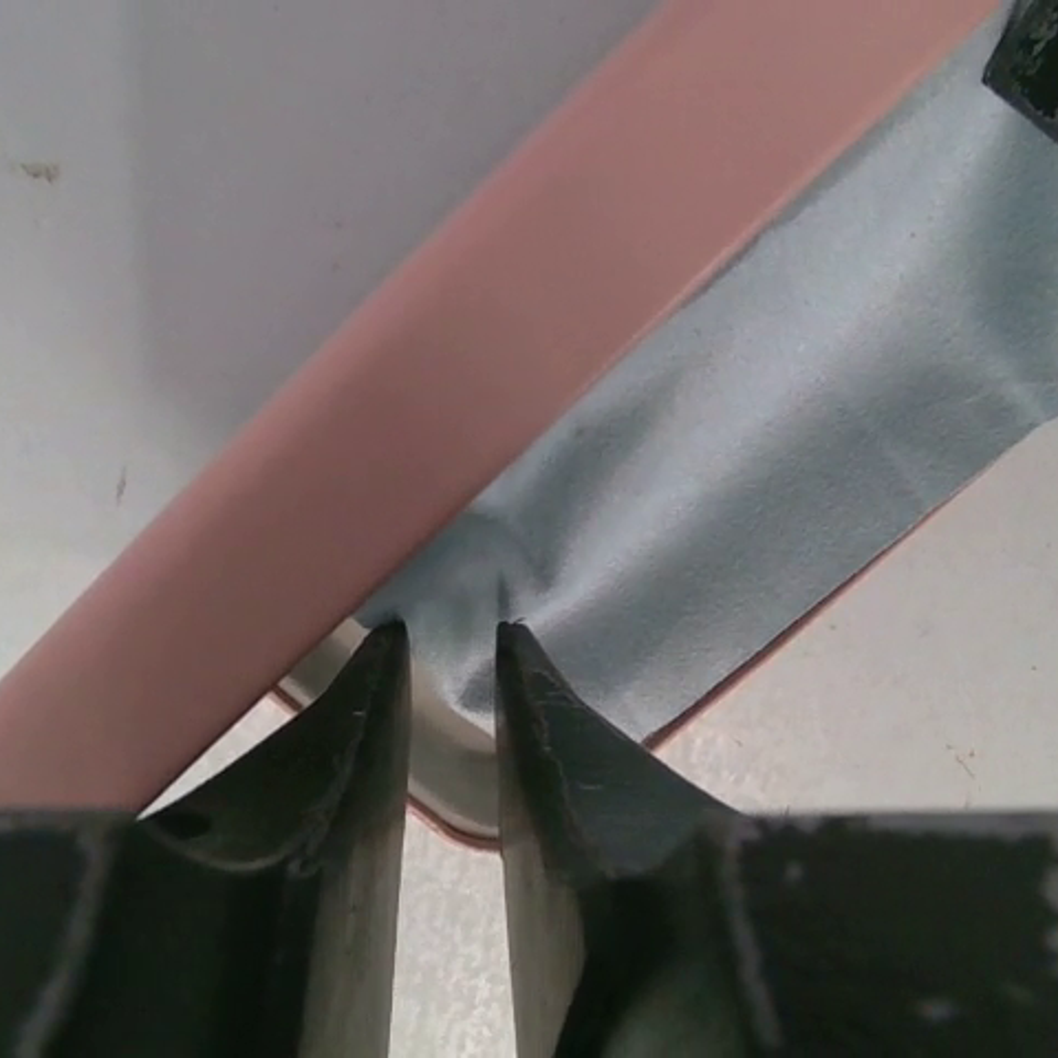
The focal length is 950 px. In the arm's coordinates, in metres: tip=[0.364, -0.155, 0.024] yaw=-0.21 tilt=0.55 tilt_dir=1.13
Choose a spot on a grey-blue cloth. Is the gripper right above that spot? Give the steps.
Grey-blue cloth: at (880, 347)
Where the gripper would land: (448, 636)
Offset right in the picture ≈ 0.068 m
Offset up in the picture ≈ 0.044 m
Picture right, in the arm's axes = (cos(yaw), sin(yaw)) = (cos(-0.21), sin(-0.21)) = (0.978, -0.208)
Picture up, in the arm's axes = (-sin(yaw), cos(yaw)) = (0.208, 0.978)
Move = offset right * picture right + offset up * picture up = 0.068 * (0.978, -0.208) + 0.044 * (0.208, 0.978) = (0.076, 0.029) m
Goal = tip + move = (0.364, -0.155) + (0.076, 0.029) = (0.440, -0.126) m
Distance to move = sqrt(0.076^2 + 0.029^2) = 0.081 m
Lined up (within 0.02 m)? 0.081 >= 0.02, so no
